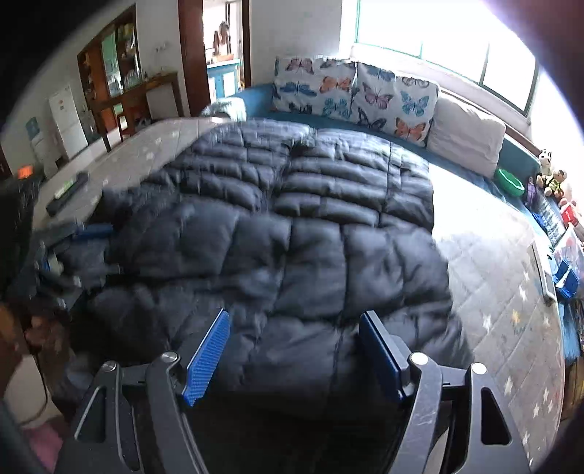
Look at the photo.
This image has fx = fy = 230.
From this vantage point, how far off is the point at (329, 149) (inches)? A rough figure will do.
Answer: Close to 13 inches.
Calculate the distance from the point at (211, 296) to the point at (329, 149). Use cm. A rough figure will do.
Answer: Close to 30 centimeters.
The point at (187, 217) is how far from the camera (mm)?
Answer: 196 millimeters, roughly.
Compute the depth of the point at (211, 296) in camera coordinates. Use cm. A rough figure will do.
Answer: Its depth is about 16 centimeters.
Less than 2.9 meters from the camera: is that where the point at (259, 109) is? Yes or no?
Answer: yes
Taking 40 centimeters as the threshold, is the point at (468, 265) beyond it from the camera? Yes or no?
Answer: no
